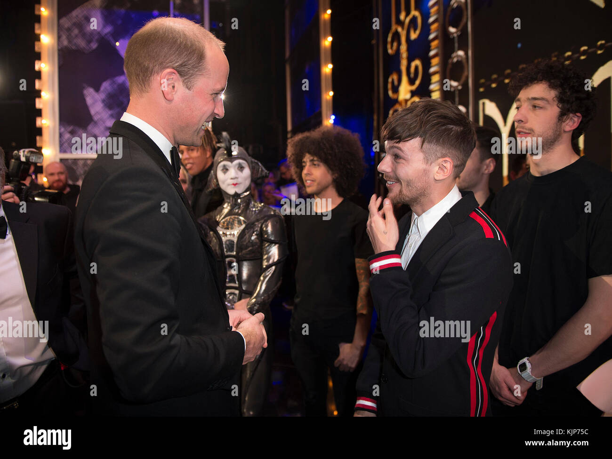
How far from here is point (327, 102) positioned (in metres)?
5.49

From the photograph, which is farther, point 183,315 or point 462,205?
point 462,205

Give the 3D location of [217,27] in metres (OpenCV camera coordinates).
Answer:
(-1.20, -2.75, 5.62)

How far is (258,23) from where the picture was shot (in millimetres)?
5637

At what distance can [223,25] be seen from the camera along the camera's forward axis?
5.64 meters

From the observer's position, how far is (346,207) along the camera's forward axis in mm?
2793

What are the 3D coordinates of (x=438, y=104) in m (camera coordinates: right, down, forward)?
(0.51, -0.48, 1.60)

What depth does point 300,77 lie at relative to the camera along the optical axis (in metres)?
5.77

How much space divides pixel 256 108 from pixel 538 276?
14.9ft

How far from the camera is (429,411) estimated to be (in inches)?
56.7

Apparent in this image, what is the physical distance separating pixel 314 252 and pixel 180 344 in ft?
5.70

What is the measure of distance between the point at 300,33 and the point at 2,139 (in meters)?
4.09

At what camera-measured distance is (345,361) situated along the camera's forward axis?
2525 millimetres

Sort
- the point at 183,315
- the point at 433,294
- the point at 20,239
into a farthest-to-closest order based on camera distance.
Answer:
1. the point at 20,239
2. the point at 433,294
3. the point at 183,315

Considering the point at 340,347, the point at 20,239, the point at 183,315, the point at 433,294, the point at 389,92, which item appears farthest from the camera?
the point at 389,92

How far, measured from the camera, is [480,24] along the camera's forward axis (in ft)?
11.3

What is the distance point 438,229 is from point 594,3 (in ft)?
6.93

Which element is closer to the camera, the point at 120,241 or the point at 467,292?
the point at 120,241

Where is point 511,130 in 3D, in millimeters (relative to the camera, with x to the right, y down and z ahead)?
(1615, -775, 3256)

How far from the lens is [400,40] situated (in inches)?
182

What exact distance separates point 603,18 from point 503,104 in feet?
3.00

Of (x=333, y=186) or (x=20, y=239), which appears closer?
(x=20, y=239)

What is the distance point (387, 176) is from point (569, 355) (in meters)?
1.11
